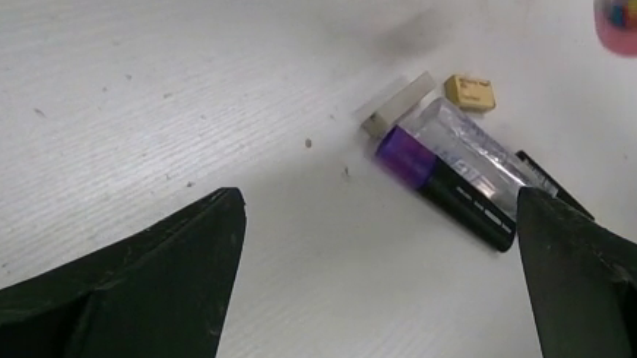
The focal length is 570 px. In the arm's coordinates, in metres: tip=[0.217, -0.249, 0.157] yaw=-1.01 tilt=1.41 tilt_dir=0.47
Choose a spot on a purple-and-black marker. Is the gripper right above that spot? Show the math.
Purple-and-black marker: at (402, 154)
Spot straight below the gripper: (221, 308)
Gap right in the picture ≈ 0.089 m
Gap up in the picture ≈ 0.096 m
Picture right, in the arm's axes = (cos(yaw), sin(yaw)) = (cos(-1.01), sin(-1.01)) = (0.532, -0.847)
Picture up, in the arm's axes = (-sin(yaw), cos(yaw)) = (0.847, 0.532)
Move = gap right · picture right + gap up · picture up = 0.089 · (0.532, -0.847) + 0.096 · (0.847, 0.532) = (0.129, -0.024) m
Target = tip + move = (0.217, -0.249) + (0.129, -0.024) = (0.346, -0.273) m
Distance to move = √(0.129² + (-0.024)²) = 0.131 m
Lined up (within 0.02 m)? 0.131 ≥ 0.02, so no
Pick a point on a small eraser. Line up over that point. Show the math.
Small eraser: at (471, 92)
Spot straight below the gripper: (221, 308)
Gap right in the picture ≈ 0.143 m
Gap up in the picture ≈ 0.157 m
Picture right, in the arm's axes = (cos(yaw), sin(yaw)) = (cos(-1.01), sin(-1.01)) = (0.532, -0.847)
Picture up, in the arm's axes = (-sin(yaw), cos(yaw)) = (0.847, 0.532)
Move = gap right · picture right + gap up · picture up = 0.143 · (0.532, -0.847) + 0.157 · (0.847, 0.532) = (0.209, -0.038) m
Target = tip + move = (0.217, -0.249) + (0.209, -0.038) = (0.426, -0.287) m
Distance to move = √(0.209² + (-0.038)²) = 0.212 m
Lined up before moving (within 0.02 m)? 0.212 ≥ 0.02, so no
